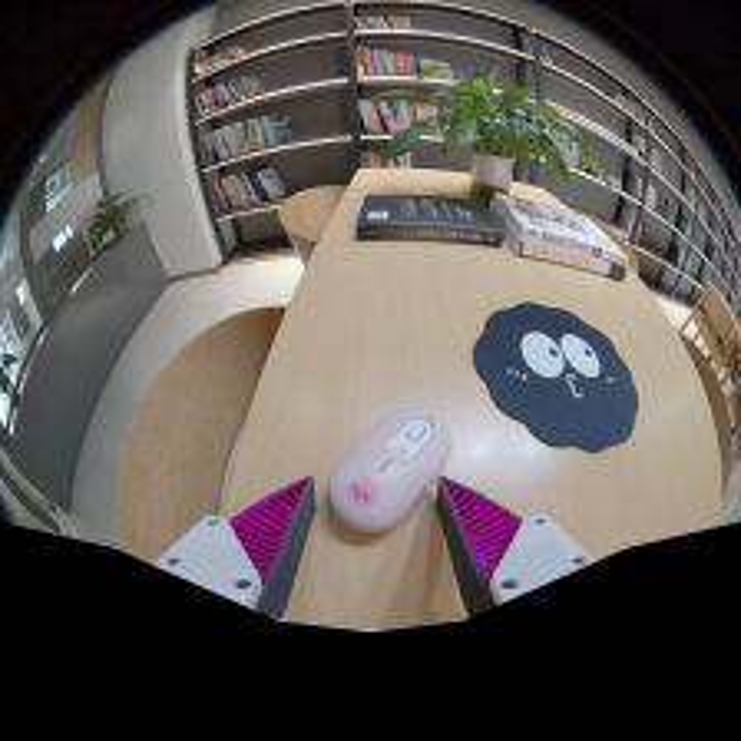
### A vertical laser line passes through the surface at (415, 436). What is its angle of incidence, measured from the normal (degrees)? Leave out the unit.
12

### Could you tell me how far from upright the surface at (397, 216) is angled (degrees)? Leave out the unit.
89

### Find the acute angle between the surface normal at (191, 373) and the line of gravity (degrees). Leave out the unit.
70

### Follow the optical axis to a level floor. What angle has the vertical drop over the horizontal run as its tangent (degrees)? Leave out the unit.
51

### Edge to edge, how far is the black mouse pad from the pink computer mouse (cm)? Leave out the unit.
7

